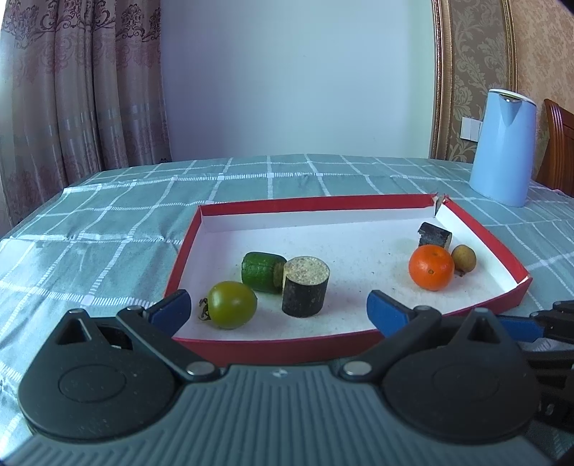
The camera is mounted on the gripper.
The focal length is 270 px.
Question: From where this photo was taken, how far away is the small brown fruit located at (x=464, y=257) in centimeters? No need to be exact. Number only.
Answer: 22

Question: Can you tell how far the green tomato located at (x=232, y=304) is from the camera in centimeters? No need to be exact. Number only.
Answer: 17

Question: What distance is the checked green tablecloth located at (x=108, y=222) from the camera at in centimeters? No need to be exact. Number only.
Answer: 33

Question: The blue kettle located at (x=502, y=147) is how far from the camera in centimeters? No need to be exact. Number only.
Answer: 37

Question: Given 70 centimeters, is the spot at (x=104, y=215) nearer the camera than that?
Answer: yep

